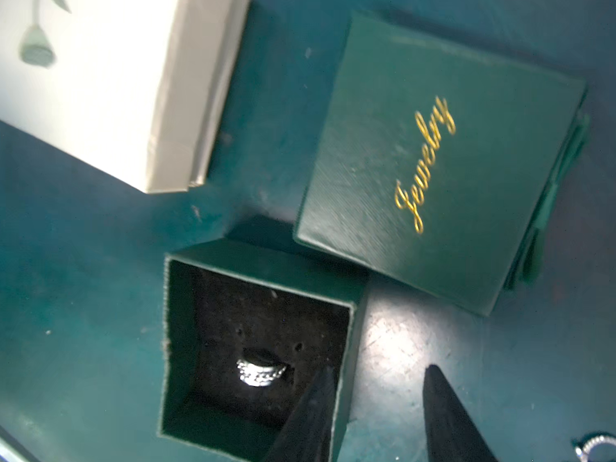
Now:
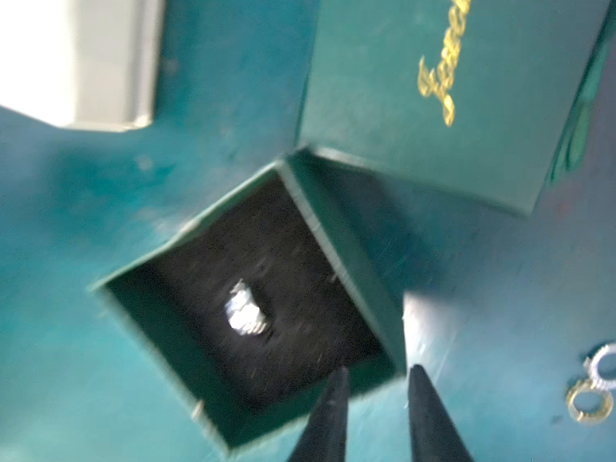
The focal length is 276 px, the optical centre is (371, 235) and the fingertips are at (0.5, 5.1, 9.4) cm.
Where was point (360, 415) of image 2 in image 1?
[351, 459]
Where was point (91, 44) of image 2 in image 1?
[171, 133]
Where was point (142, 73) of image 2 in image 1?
[204, 146]
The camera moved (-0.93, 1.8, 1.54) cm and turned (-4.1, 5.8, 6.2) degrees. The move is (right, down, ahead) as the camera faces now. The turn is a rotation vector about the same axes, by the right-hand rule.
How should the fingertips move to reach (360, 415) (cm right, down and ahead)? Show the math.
In image 1: (351, 459)
Lens distortion: small, but non-square pixels can throw off triangulation
Depth by eye ≈ 14.0 cm
Right of the camera ≈ -0.6 cm
Down from the camera ≈ 8.5 cm
From the fingertips = (right, down, depth) - fingertips = (-0.6, 8.5, 14.0) - (0.5, 5.1, 9.4) = (-1.1, 3.4, 4.6) cm
If I closed now, would that point be between the fingertips? no
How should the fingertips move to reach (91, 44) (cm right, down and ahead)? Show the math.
In image 1: (171, 133)
Lens distortion: small
With the camera's turn undone = (171, 133) rotated by (4.1, -5.8, -6.2) degrees = (105, 126)
Disparity in y = 126 - 44 = 82 px
Pixels from centre = 126 - 235 = -109 px
Depth = (focal length * move down - pixels from centre * move ahead) / disparity = (276 * 1.8 - (-109) * 1.54) / 82 = (496.8 - (-167.86)) / 82 = 664.66 / 82 = 8.1 cm
Right of the camera ≈ -8.3 cm
Down from the camera ≈ -5.2 cm
From the fingertips = (right, down, depth) - fingertips = (-8.3, -5.2, 8.1) - (0.5, 5.1, 9.4) = (-8.8, -10.3, -1.3) cm
If I closed now, would that point be between the fingertips? no
